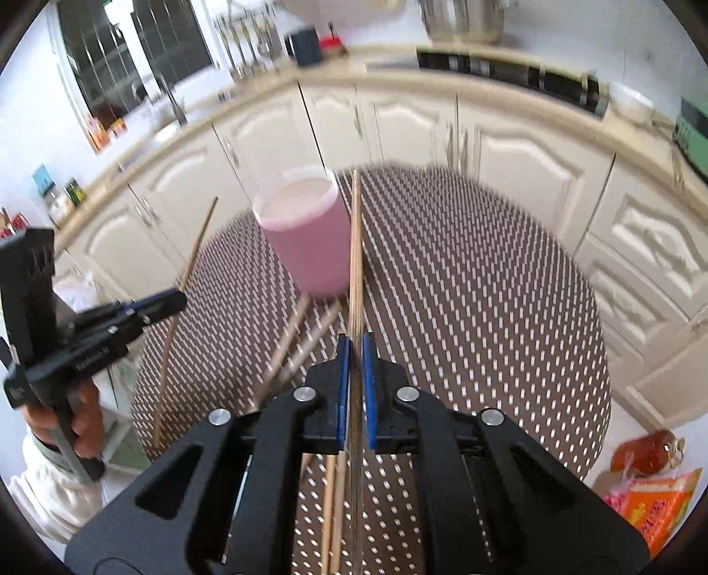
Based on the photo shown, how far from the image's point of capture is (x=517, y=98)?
41.7 centimetres

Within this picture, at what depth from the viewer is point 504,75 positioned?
1.688 feet

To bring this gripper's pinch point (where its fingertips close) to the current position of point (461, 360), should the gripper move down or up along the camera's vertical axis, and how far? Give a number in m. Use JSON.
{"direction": "down", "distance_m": 0.042}

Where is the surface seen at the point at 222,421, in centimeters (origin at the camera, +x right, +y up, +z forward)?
(-3.8, -4.2, 6.2)

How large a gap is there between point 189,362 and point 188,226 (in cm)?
99.3

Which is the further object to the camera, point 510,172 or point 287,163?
point 287,163

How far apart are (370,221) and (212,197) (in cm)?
98.6

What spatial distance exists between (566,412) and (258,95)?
1.31 m

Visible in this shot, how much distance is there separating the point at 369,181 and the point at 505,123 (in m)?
0.38

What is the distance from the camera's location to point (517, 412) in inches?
7.09

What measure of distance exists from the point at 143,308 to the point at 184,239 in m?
1.11

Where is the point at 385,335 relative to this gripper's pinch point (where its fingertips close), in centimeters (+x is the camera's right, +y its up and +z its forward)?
(2.7, -2.3, 12.5)

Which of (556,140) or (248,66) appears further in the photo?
(248,66)

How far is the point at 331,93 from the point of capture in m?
0.90

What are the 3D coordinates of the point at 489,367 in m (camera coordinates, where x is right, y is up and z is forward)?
(0.118, -0.084, 0.211)

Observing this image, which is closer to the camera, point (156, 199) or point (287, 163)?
point (156, 199)

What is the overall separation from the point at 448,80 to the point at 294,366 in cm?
69.3

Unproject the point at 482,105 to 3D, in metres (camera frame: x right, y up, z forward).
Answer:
(0.296, 0.395, 0.502)

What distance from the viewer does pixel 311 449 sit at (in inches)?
2.63

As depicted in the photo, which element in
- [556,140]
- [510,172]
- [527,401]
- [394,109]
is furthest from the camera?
[394,109]

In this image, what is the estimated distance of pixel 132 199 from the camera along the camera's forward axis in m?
0.80

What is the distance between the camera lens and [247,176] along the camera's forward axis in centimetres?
111.3

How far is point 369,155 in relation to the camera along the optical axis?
1.00 meters

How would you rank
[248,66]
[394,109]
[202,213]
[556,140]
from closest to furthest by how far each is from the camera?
[556,140], [394,109], [202,213], [248,66]

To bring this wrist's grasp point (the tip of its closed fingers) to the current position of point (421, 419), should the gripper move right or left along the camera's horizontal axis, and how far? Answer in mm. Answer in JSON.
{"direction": "right", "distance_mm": 17}

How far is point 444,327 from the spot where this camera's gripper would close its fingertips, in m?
0.14

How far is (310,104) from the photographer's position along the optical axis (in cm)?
104.9
